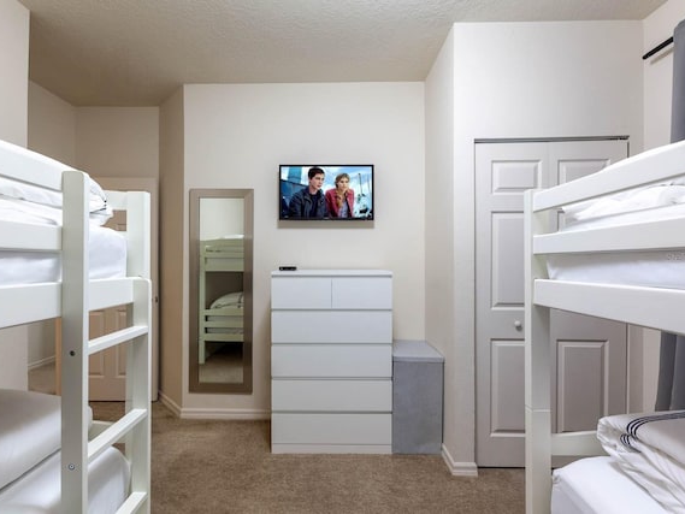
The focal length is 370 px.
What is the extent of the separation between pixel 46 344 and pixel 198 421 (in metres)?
1.72

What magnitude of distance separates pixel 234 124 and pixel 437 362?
231 centimetres

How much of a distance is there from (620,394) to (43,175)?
2.86m

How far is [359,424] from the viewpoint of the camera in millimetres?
2341

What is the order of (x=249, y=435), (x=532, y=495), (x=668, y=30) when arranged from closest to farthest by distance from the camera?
1. (x=532, y=495)
2. (x=668, y=30)
3. (x=249, y=435)

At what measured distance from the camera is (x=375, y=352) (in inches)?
92.3

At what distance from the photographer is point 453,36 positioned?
2.18 meters

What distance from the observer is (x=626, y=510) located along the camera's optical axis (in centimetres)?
86

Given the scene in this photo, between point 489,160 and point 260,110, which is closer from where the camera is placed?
point 489,160

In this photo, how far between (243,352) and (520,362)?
6.36ft

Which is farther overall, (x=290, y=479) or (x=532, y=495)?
(x=290, y=479)

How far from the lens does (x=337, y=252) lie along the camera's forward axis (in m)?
2.86

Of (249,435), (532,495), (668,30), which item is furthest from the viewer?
(249,435)

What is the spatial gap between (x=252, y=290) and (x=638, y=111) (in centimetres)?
275

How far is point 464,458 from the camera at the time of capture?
2.13 meters

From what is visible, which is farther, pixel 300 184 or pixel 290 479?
pixel 300 184

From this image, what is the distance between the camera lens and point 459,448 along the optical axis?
214cm

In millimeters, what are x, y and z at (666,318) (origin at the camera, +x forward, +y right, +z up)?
(740, 636, -121)

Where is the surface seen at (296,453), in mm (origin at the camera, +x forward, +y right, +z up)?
(2312, -294, -1247)

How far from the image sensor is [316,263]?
2.86 meters

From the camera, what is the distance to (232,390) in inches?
111

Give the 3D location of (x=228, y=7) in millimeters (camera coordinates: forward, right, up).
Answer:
(1992, -632, 1373)

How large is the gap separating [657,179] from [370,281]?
65.7 inches
